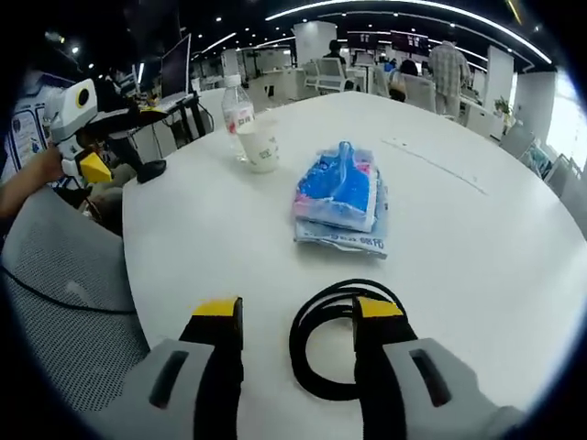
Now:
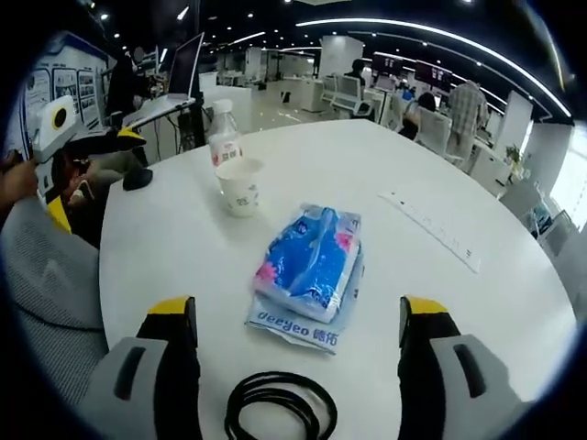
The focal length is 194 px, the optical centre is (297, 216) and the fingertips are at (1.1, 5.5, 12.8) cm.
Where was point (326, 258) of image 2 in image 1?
[352, 181]
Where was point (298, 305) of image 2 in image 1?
[339, 219]
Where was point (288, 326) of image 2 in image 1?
[335, 237]
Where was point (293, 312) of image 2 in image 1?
[335, 227]
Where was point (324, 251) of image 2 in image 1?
[349, 175]
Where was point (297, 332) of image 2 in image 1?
[345, 240]
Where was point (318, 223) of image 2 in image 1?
[338, 157]
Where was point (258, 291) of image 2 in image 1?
[298, 217]
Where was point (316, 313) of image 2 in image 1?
[357, 222]
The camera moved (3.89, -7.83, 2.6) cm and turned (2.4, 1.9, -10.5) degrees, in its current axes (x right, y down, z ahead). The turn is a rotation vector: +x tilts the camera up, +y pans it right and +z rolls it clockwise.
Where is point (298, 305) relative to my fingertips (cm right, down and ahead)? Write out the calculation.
Match in image 1: (339, 219)
Lens distortion: too large to triangulate
Depth by eye ≈ 19.3 cm
Right of the camera ≈ 0.1 cm
Down from the camera ≈ 9.5 cm
Offset = (right, down, depth) − fingertips = (0.1, 9.5, 19.3) − (1.1, 5.5, 12.8) = (-1.0, 4.0, 6.5) cm
Would closing now pinch that exact spot? no
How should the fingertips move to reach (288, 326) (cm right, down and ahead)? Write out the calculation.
Match in image 1: (335, 237)
Lens distortion: too large to triangulate
Depth by eye ≈ 18.2 cm
Right of the camera ≈ -1.0 cm
Down from the camera ≈ 11.7 cm
Offset = (right, down, depth) − fingertips = (-1.0, 11.7, 18.2) − (1.1, 5.5, 12.8) = (-2.1, 6.2, 5.4) cm
Would closing now pinch that exact spot? no
